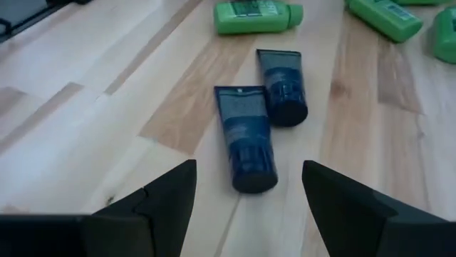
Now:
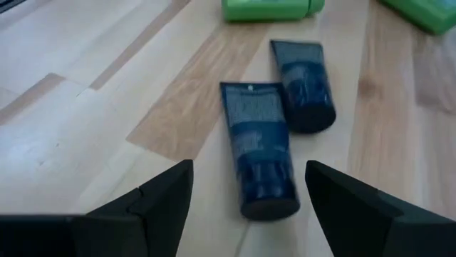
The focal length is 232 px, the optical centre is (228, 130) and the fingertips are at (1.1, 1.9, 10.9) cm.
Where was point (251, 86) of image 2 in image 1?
[240, 89]
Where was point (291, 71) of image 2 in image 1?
[273, 76]
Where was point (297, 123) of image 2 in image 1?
[277, 117]
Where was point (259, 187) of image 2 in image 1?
[246, 165]
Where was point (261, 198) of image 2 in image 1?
[247, 173]
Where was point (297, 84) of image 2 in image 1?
[277, 86]
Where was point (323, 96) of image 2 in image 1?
[297, 96]
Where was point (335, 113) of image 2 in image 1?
[307, 110]
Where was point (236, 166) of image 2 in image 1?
[228, 151]
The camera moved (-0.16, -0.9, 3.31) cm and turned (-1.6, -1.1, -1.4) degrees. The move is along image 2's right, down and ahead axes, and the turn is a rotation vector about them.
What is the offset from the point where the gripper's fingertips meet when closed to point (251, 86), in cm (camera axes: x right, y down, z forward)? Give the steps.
Match in image 1: (240, 89)
Lens distortion: small
Without the rotation = (240, 89) rotated by (1.6, 1.1, 1.4) degrees = (246, 83)
Disparity in x = 246 - 251 = -5 px, too small to triangulate
Depth ≈ 17.1 cm
Right of the camera = (x - centre x) · depth / focal length = (251 - 228) · 17.1 / 232 = 1.7 cm
Down from the camera = (y - centre y) · depth / focal length = (86 - 130) · 17.1 / 232 = -3.2 cm
From the fingertips = (right, down, depth) - fingertips = (1.7, -3.2, 17.1) - (1.1, 1.9, 10.9) = (0.6, -5.1, 6.2) cm
Between the fingers? no
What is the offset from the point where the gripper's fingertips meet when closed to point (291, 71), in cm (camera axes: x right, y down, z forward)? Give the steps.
Match in image 1: (273, 76)
Lens distortion: small
Without the rotation = (273, 76) rotated by (1.6, 1.1, 1.4) degrees = (279, 70)
Disparity in x = 279 - 291 = -12 px
Pixels from centre = 279 - 228 = 51 px
Depth = (focal length · move right - pixels from centre · move ahead) / disparity = (232 · (-0.16) - 51 · 3.31) / (-12) = (-37.12 - 168.81) / (-12) = -205.93 / (-12) = 17.2 cm
Right of the camera = (x - centre x) · depth / focal length = (291 - 228) · 17.2 / 232 = 4.7 cm
Down from the camera = (y - centre y) · depth / focal length = (71 - 130) · 17.2 / 232 = -4.4 cm
From the fingertips = (right, down, depth) - fingertips = (4.7, -4.4, 17.2) - (1.1, 1.9, 10.9) = (3.6, -6.3, 6.3) cm
Between the fingers? no
